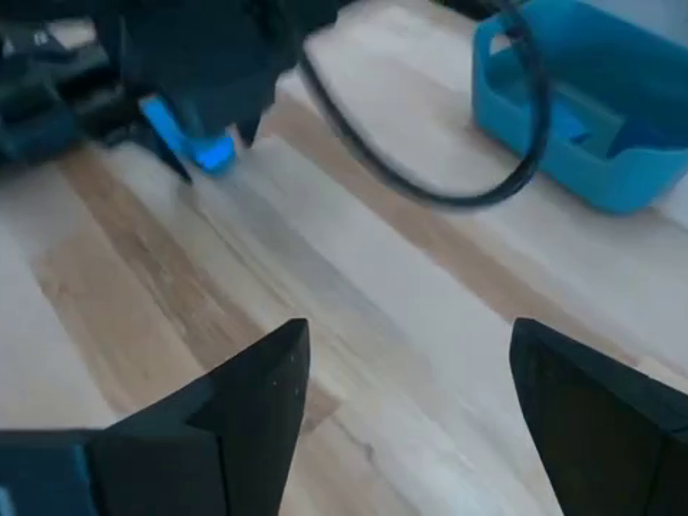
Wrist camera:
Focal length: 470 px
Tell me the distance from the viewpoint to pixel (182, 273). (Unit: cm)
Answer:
27.0cm
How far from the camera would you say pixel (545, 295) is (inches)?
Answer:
9.8in
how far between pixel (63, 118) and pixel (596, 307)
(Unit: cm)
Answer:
28.4cm
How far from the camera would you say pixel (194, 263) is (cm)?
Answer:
27.4cm
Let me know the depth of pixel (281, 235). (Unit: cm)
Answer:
28.3cm
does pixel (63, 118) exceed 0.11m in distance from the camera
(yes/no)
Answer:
yes
